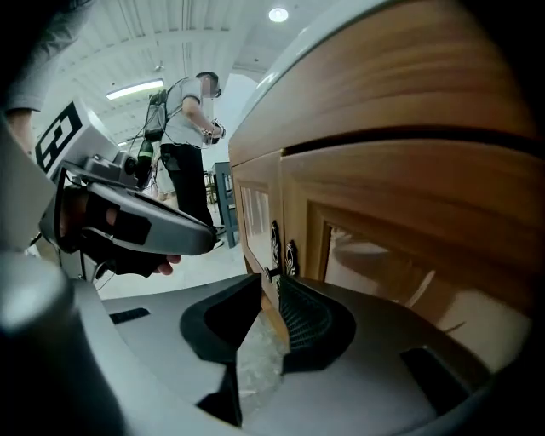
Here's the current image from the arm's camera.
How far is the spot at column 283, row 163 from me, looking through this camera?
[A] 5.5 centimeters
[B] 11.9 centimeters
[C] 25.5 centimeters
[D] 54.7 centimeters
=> [B]
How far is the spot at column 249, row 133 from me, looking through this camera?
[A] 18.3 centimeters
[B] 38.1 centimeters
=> [A]
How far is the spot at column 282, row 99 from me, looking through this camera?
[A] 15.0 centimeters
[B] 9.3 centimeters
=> [B]
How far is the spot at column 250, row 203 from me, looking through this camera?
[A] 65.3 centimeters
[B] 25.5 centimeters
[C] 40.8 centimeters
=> [B]
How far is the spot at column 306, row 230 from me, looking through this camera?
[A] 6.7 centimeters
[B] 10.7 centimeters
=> [B]
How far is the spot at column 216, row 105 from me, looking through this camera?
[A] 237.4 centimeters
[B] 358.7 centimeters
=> [A]
